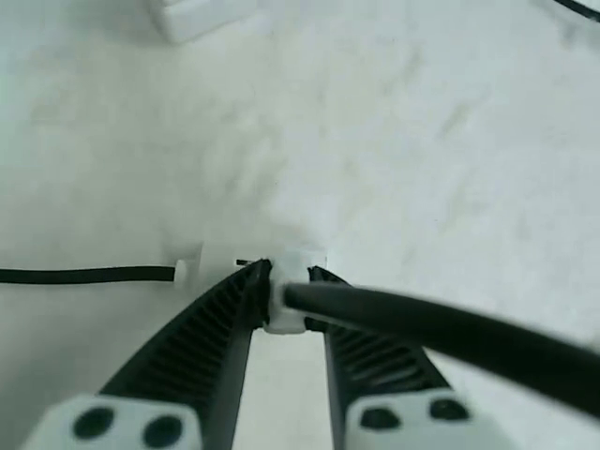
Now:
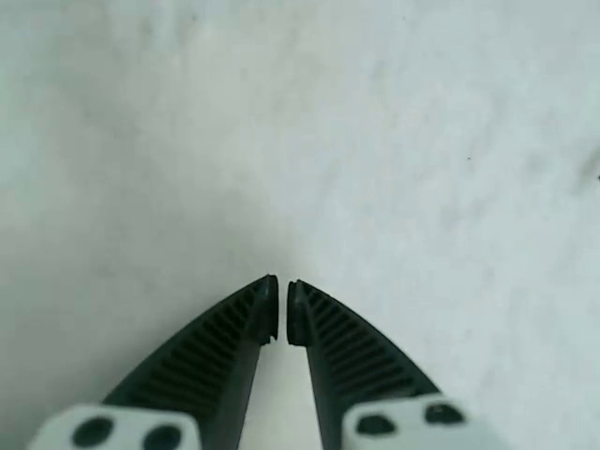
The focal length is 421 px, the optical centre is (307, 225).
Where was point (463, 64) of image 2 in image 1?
[468, 279]
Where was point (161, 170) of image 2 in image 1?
hidden
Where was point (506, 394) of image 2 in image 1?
out of view
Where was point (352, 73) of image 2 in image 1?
[381, 269]
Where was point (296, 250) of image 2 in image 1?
[308, 410]
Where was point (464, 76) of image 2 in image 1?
[467, 289]
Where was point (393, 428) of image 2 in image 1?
on the gripper
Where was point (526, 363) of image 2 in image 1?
out of view
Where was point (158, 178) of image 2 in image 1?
hidden
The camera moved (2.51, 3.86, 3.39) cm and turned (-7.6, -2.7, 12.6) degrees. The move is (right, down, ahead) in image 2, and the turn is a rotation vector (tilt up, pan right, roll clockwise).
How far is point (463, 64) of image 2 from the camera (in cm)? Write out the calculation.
Match in image 1: (468, 279)
Lens distortion: small
With the camera's turn undone = (468, 279) rotated by (7.6, 2.7, -12.6) degrees = (493, 185)
Shift in y = 185 − 64 = 121 px
Pixels from centre = 185 − 225 = -40 px
Depth = (focal length × move down − pixels from centre × move ahead) ÷ shift = (421 × 3.86 − (-40) × 3.39) ÷ 121 = (1625.06 − (-135.6)) ÷ 121 = 1760.66 ÷ 121 = 14.6 cm
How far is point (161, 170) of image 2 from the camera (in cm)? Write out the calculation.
Match in image 1: hidden, so can't triangulate
Depth by eye ≈ 13.7 cm
